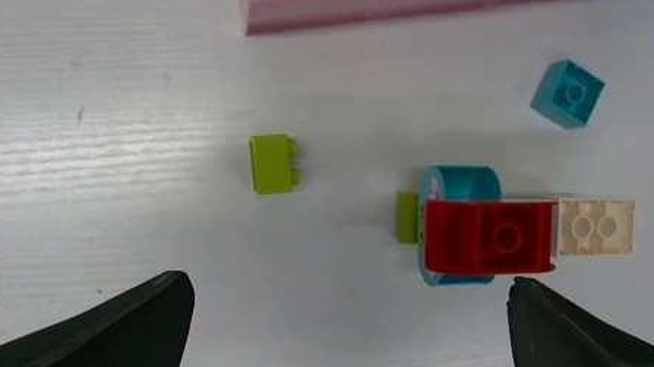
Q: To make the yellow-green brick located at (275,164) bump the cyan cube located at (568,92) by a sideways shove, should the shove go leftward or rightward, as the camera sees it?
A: rightward
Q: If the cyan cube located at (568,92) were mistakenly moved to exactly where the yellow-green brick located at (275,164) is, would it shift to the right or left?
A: left
